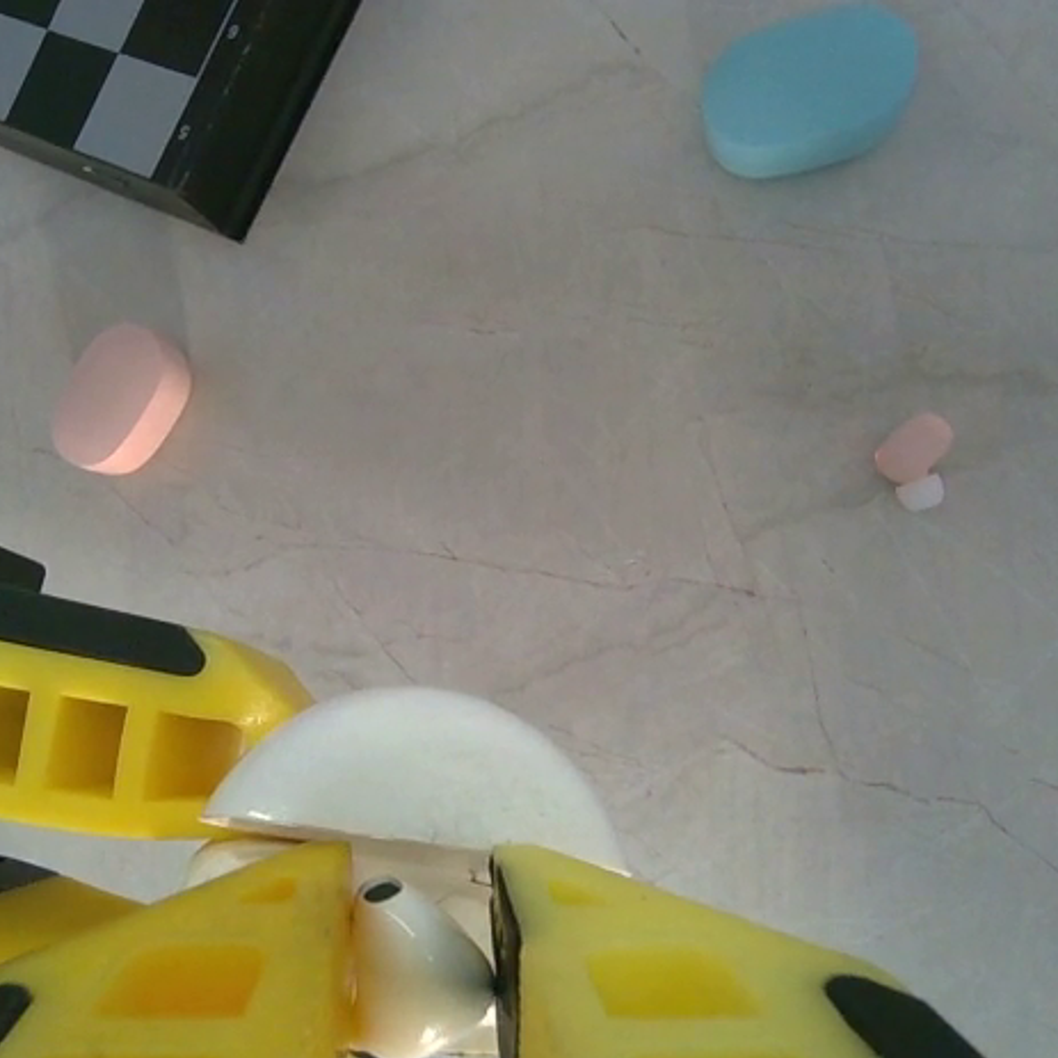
real distance the white earbud @ (423, 981) to the pink oval plastic charging case @ (124, 401) (cm) ... 29.1
